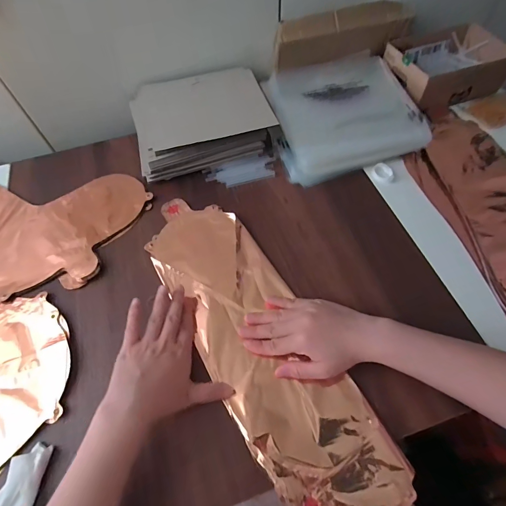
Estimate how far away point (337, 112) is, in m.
0.521
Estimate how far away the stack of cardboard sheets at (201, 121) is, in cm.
53.8
